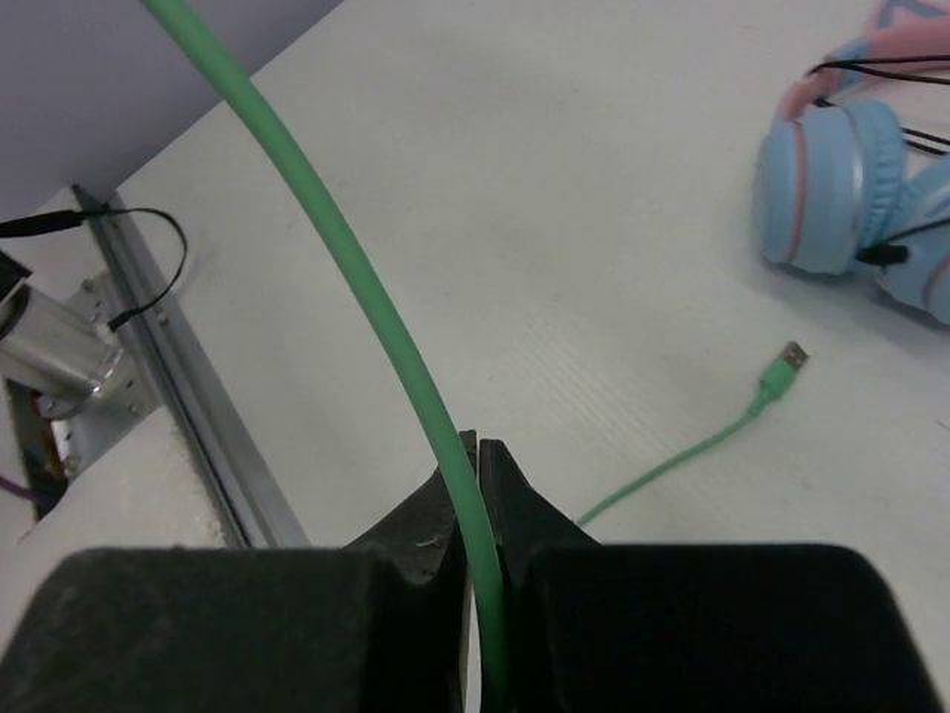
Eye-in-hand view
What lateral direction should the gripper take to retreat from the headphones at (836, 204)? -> left
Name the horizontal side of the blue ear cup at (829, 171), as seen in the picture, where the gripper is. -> left
